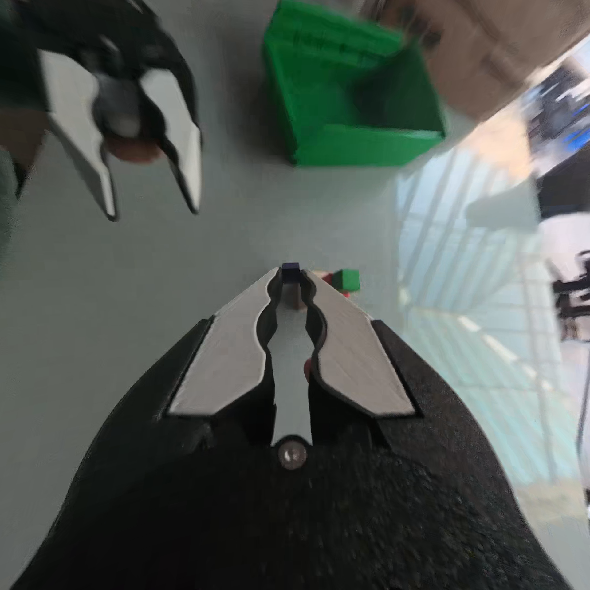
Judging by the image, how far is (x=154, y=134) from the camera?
0.712 ft

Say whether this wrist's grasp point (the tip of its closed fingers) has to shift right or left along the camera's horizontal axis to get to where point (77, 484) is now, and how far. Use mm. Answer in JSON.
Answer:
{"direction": "left", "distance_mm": 45}

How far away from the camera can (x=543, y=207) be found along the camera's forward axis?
69.90 inches

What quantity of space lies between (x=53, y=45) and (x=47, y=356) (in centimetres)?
27.1

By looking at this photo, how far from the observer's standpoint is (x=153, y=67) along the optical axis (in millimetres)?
177

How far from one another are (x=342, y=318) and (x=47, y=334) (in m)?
0.334

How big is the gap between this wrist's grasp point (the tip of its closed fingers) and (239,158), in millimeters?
329

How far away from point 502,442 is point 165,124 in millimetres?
720

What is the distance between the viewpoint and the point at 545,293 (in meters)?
0.650

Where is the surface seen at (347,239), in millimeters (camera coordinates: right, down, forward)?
(95, -100, 444)

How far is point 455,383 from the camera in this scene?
1.548 feet

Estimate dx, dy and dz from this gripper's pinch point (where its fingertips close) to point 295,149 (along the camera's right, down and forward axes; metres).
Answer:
(0.001, -0.214, 0.236)

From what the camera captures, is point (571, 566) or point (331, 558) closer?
point (331, 558)

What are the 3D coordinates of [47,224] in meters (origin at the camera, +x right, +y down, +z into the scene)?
(-0.285, -0.081, 0.285)

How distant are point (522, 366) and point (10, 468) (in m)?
0.844

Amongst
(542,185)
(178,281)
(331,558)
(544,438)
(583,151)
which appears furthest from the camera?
(542,185)

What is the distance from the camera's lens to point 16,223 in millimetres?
275

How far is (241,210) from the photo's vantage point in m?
0.379

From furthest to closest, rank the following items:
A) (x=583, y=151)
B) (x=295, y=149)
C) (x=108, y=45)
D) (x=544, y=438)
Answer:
(x=583, y=151) → (x=544, y=438) → (x=295, y=149) → (x=108, y=45)

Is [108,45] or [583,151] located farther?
[583,151]

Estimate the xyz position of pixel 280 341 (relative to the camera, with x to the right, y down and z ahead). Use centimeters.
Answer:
(-2.1, 6.8, 36.2)

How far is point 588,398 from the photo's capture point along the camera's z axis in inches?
94.13

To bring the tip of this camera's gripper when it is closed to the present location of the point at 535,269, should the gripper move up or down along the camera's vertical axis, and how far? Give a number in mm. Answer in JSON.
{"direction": "up", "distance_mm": 53}

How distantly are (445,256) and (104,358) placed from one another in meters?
0.616

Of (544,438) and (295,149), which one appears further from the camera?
(544,438)

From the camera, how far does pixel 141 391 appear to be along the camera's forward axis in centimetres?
6.8

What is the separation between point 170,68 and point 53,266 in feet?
0.808
